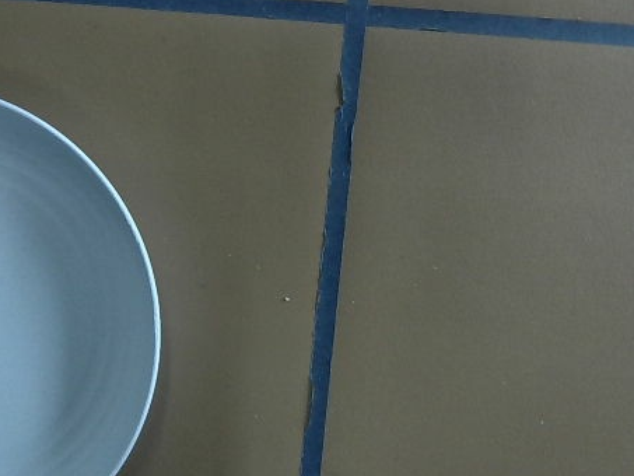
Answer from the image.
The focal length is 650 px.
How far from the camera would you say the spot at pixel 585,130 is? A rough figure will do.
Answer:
about 319 millimetres
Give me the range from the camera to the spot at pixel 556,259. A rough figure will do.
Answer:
about 324 millimetres
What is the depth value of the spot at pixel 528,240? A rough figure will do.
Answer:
about 323 millimetres
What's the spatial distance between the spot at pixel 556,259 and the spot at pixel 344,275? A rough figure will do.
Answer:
about 102 millimetres
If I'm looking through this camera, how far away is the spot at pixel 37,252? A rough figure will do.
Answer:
about 314 millimetres
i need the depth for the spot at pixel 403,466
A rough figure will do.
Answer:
about 332 millimetres
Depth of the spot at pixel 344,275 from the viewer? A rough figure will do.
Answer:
about 322 millimetres
